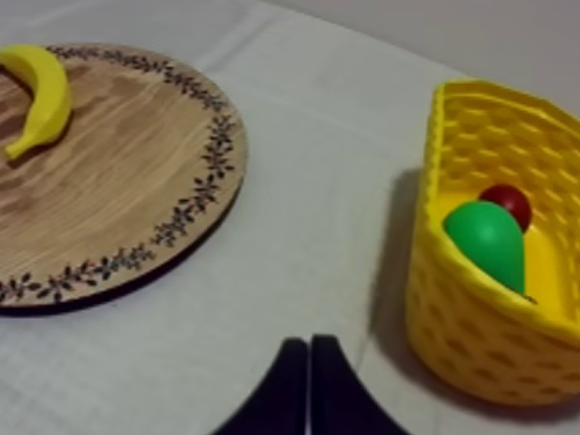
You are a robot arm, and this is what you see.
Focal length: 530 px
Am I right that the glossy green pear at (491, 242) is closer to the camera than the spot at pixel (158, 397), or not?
no

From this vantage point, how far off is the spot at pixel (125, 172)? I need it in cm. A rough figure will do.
37 centimetres

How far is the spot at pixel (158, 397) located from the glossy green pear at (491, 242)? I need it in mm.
223 millimetres

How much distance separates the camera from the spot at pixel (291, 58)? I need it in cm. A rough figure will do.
53 centimetres

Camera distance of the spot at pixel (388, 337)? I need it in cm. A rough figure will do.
32 centimetres

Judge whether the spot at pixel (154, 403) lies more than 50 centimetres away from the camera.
no

